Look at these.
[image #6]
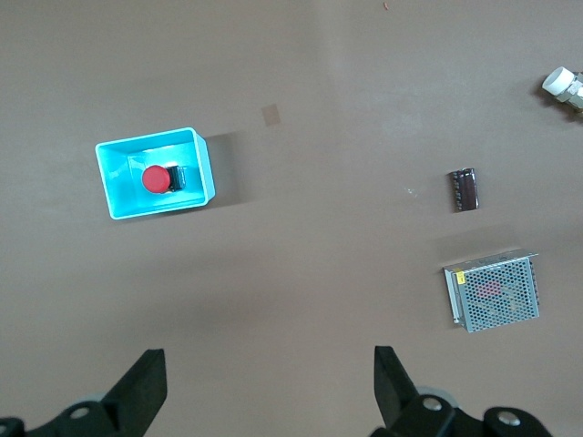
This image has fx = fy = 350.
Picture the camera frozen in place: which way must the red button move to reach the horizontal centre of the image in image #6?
Right
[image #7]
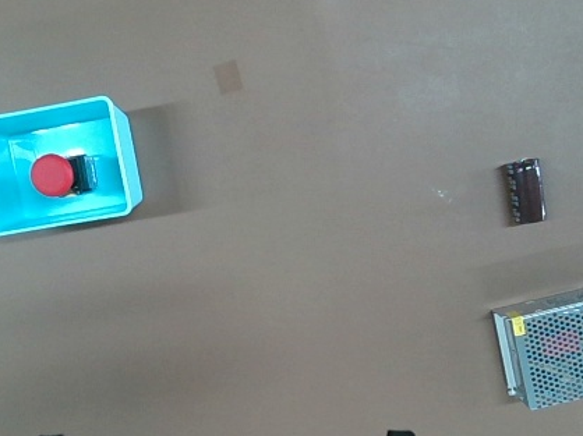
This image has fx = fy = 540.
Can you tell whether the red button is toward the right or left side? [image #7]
Left
